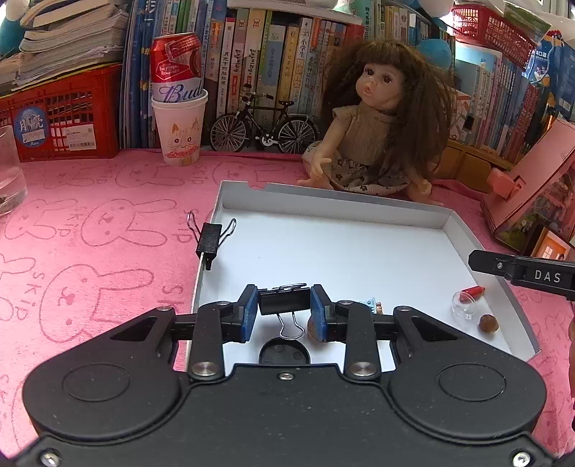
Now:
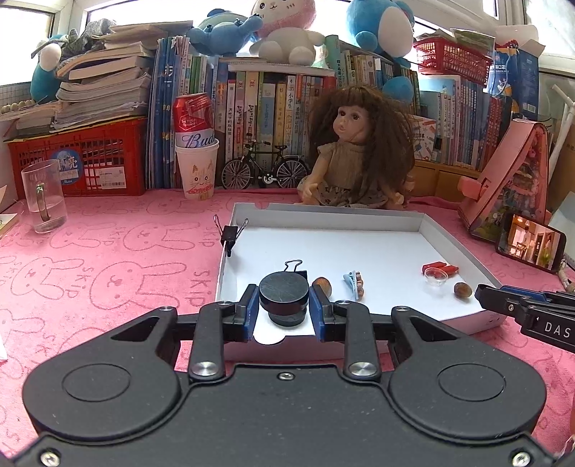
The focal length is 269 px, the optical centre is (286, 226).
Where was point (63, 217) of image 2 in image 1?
[21, 192]
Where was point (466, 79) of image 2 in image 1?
[507, 58]
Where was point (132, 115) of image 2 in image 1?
[102, 62]
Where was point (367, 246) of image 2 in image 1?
[386, 250]
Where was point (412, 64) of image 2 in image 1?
[449, 27]
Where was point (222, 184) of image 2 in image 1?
[211, 143]
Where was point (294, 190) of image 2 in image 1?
[298, 157]
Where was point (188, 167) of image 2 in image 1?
[167, 126]
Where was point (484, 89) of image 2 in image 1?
[523, 73]
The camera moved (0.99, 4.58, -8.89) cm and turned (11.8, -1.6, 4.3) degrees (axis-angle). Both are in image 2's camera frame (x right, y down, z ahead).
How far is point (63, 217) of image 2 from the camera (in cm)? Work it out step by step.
Same point in image 1: (21, 192)
Lens distortion: too large to triangulate
Depth: about 32.6 cm
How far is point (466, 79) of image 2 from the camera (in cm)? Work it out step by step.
Same point in image 1: (507, 58)
Lens distortion: too large to triangulate
Depth: about 48.4 cm
